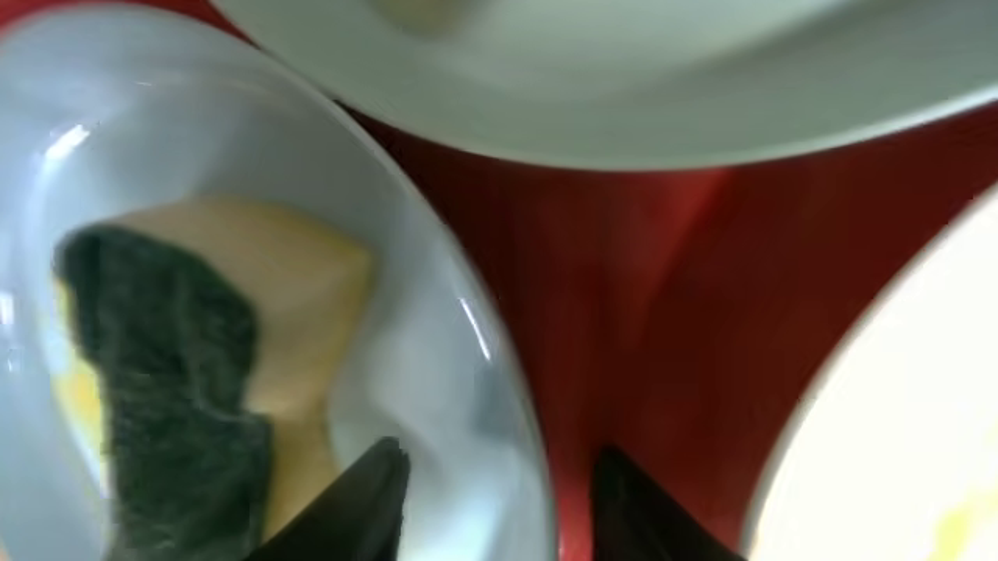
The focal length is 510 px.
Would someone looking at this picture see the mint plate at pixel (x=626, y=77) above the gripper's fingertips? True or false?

true

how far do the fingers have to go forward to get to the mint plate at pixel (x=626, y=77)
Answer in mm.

15 millimeters

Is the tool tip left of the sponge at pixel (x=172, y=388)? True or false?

false

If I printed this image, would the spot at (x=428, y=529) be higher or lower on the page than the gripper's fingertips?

lower

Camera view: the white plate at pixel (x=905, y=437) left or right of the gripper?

right

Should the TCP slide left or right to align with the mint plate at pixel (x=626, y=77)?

right

